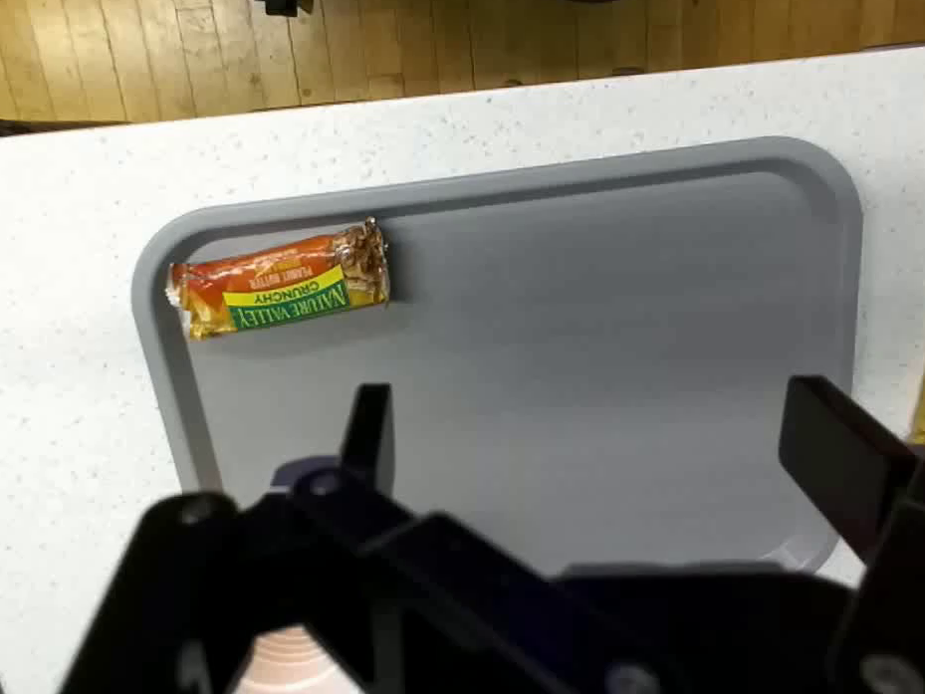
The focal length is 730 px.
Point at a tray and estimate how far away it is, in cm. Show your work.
Position in the image: (624, 287)
Edges: (150, 367), (853, 351)
Apparent span = sqrt((853 - 150)^2 + (367 - 351)^2) = 703 px
Physical span ≈ 41.4 cm
Depth = focal length * physical span / apparent span = 730 * 41.4 / 703 = 43.0 cm
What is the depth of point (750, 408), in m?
0.461
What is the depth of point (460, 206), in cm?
41.1
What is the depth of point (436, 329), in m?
0.436
